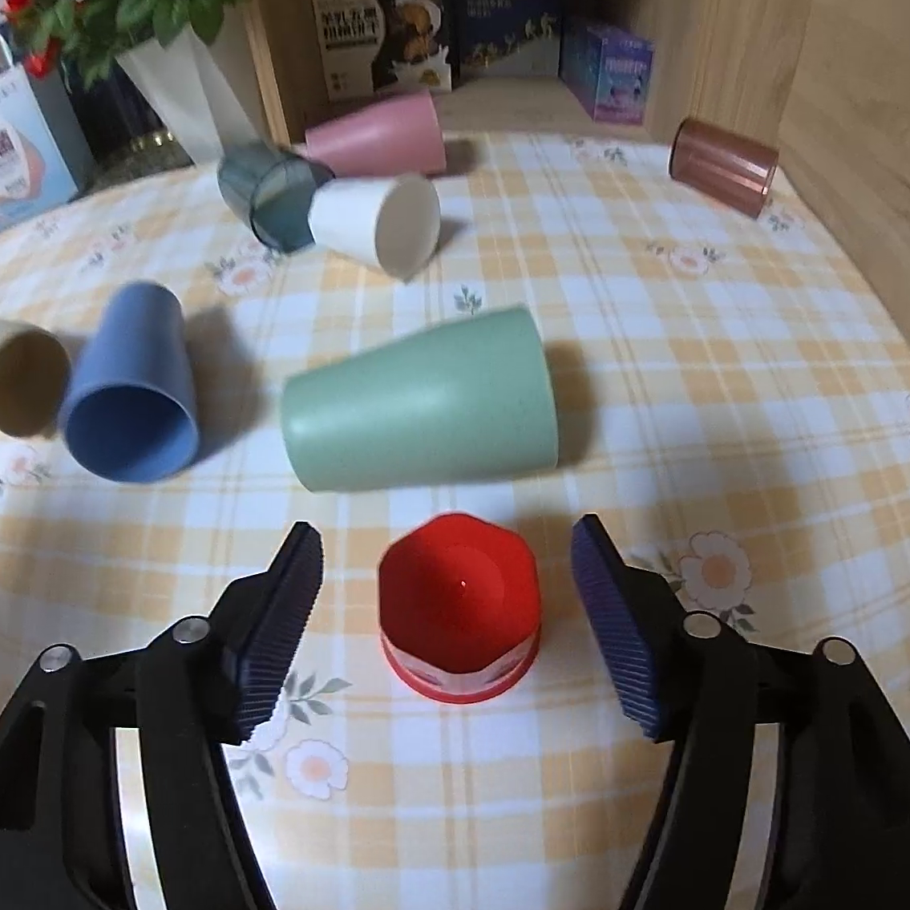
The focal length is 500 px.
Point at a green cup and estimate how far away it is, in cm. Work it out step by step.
Position in the image: (452, 402)
Edge pixels: (284, 439), (551, 384)
Span in the image = sqrt((551 - 284)^2 + (439 - 384)^2) = 273 px
True span ≈ 10.4 cm
Depth = focal length * true span / span in the image = 500 * 10.4 / 273 = 19.0 cm
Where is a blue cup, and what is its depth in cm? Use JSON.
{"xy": [127, 419], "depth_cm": 24.1}
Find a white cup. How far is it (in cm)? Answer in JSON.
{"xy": [386, 224], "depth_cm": 27.0}
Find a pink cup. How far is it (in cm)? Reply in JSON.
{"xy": [394, 137], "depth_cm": 33.9}
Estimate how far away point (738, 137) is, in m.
0.331
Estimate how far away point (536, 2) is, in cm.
51.2
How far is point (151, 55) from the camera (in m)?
0.325
